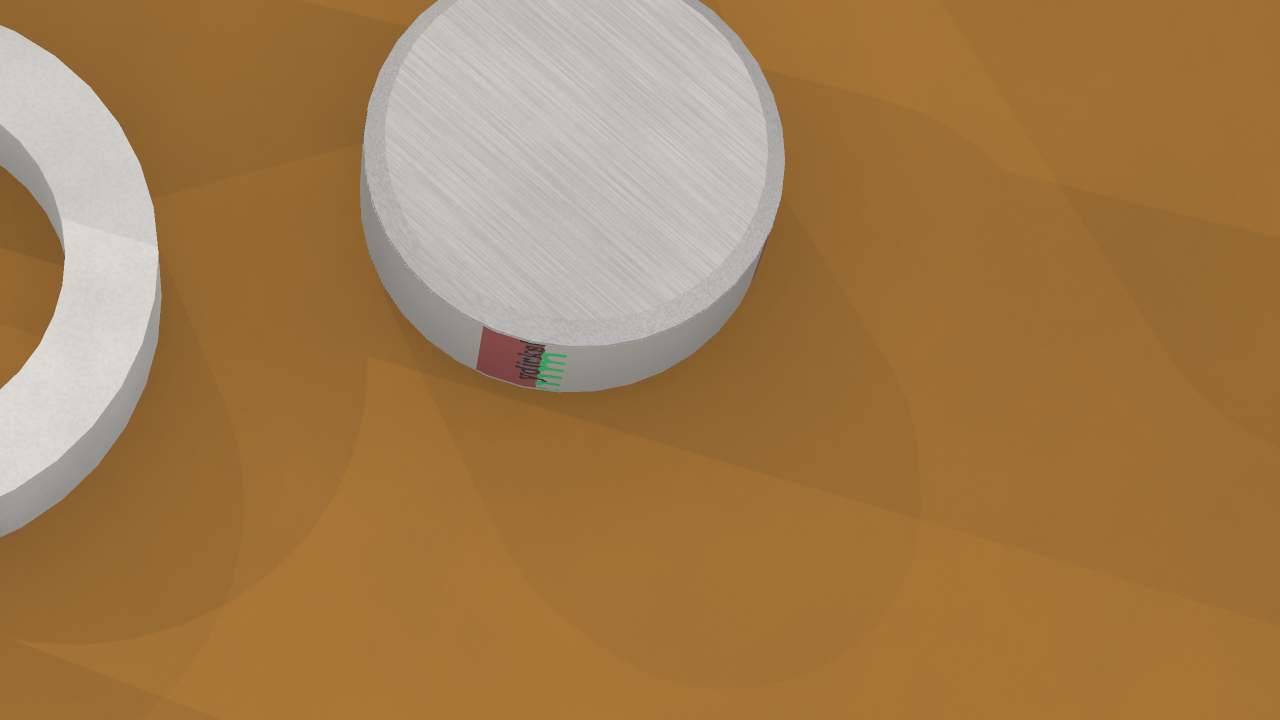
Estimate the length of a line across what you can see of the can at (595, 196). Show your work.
Real size: about 8.4 cm
Opposite edges: (360, 196), (781, 196)
Apparent size = 781 - 360 = 421 px
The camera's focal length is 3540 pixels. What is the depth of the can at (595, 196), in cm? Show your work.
Distance from the camera = focal length * real size / apparent size = 3540 * 8.4 / 421 = 70.6 cm
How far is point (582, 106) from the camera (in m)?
0.71
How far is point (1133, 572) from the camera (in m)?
0.73
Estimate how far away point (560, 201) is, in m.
0.70
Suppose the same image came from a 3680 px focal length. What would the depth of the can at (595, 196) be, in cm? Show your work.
Distance from the camera = focal length * real size / apparent size = 3680 * 8.4 / 421 = 73.4 cm
